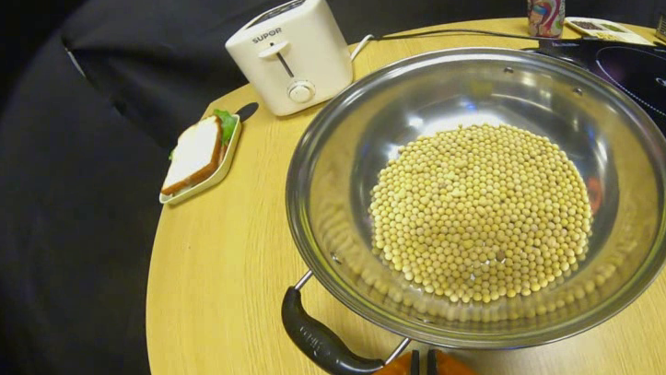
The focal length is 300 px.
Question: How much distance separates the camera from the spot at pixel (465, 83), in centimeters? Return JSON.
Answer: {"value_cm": 23.5}

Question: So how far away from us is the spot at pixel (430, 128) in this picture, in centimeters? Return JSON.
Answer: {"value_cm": 26.4}

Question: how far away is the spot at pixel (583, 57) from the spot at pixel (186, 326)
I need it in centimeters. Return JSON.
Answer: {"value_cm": 54.9}

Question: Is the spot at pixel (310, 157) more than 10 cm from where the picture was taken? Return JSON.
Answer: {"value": true}

